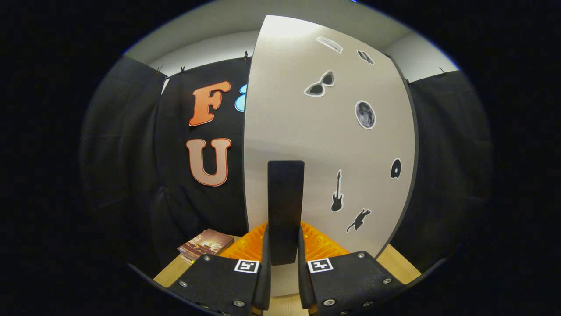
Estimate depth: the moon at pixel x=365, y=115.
0.162 m, roughly.
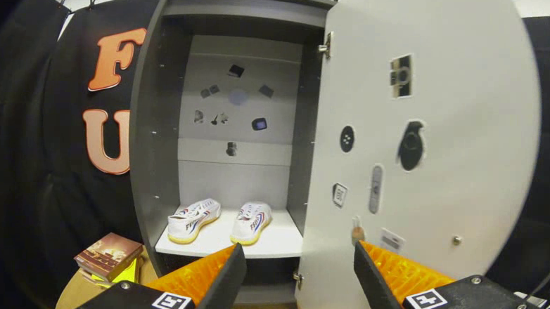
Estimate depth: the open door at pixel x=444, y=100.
0.140 m, roughly.
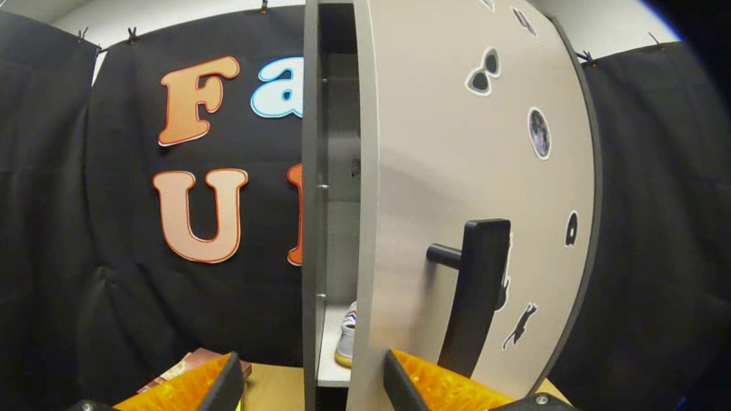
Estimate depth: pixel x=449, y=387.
0.096 m, roughly.
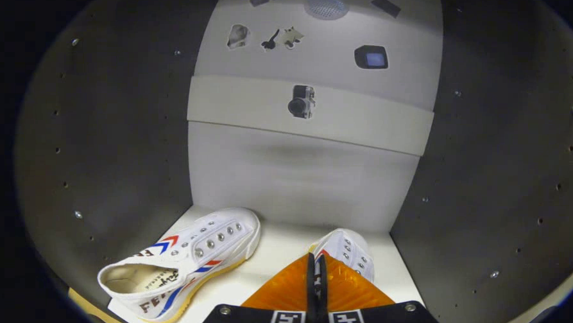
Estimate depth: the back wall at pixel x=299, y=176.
0.287 m, roughly.
